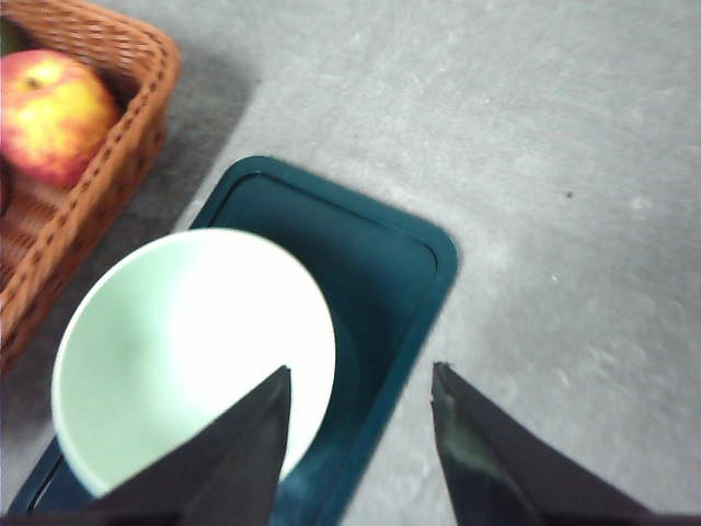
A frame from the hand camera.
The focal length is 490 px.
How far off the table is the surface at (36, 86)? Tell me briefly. The surface at (36, 86) is 7.5 cm above the table.
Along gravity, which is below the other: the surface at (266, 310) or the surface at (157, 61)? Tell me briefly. The one that's lower is the surface at (266, 310).
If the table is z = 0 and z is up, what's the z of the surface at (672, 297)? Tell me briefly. Relative to the table, the height of the surface at (672, 297) is 0.0 cm.
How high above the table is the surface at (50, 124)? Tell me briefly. The surface at (50, 124) is 6.9 cm above the table.
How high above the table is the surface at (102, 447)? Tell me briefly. The surface at (102, 447) is 4.5 cm above the table.
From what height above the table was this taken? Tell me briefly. The camera is 28.5 cm above the table.
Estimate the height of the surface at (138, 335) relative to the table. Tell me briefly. The surface at (138, 335) is 2.9 cm above the table.
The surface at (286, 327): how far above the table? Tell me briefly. Relative to the table, the height of the surface at (286, 327) is 1.6 cm.
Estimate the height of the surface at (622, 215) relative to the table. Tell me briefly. Relative to the table, the height of the surface at (622, 215) is 0.0 cm.
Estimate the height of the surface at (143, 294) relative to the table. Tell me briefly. Measured up from the table, the surface at (143, 294) is at 4.3 cm.
